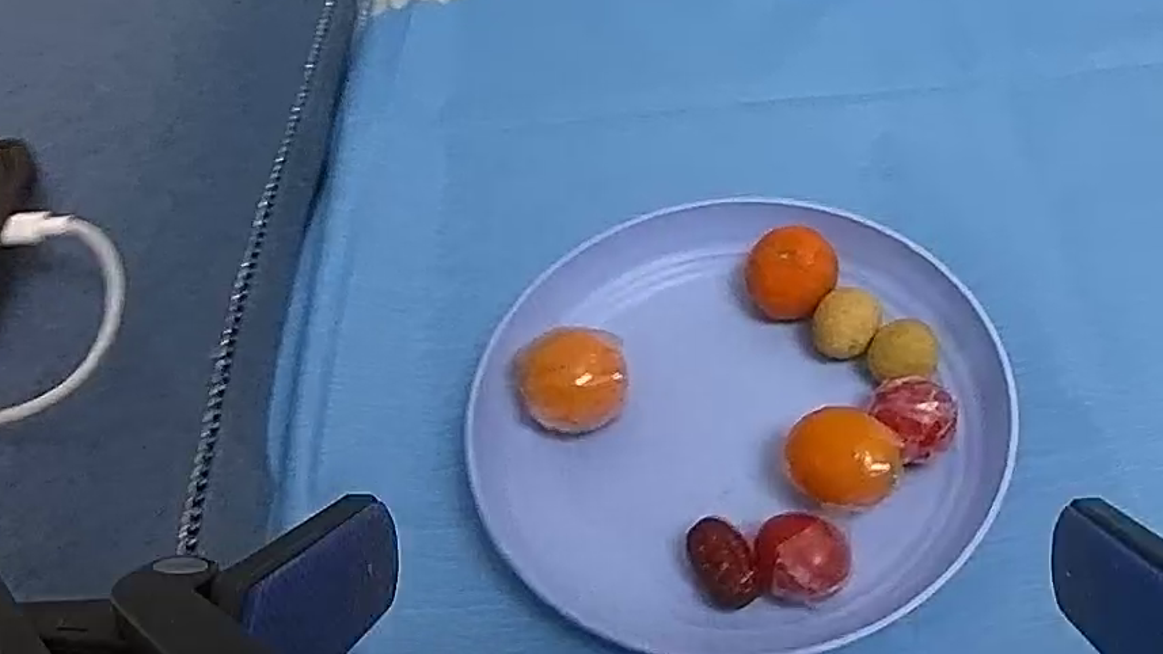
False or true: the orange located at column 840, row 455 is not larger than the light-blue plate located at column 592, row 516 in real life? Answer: true
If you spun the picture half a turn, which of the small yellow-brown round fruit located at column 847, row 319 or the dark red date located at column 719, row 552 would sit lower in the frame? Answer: the small yellow-brown round fruit
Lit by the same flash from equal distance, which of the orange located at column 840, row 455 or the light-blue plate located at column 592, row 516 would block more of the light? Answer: the light-blue plate
